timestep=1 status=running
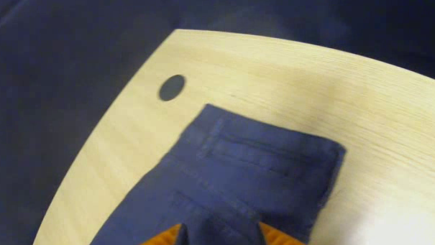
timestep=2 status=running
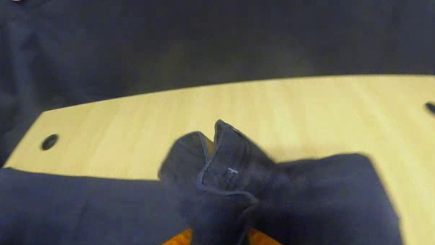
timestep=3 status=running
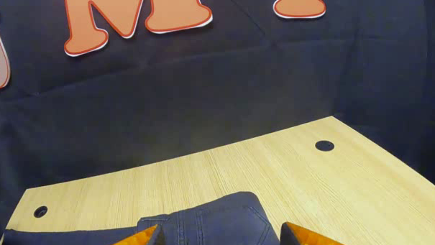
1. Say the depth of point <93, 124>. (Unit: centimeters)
57.6
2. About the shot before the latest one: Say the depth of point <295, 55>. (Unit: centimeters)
43.4
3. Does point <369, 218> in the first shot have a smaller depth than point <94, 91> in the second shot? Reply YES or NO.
YES
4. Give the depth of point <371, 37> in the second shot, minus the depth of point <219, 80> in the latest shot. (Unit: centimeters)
-21.5
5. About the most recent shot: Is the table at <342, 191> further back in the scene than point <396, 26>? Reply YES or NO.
NO
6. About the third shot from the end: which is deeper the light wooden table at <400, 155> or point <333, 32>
point <333, 32>
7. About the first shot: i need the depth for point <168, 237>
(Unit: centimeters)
12.5
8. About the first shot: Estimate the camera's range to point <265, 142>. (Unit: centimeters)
23.8
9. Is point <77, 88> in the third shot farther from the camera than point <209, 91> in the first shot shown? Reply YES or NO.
YES
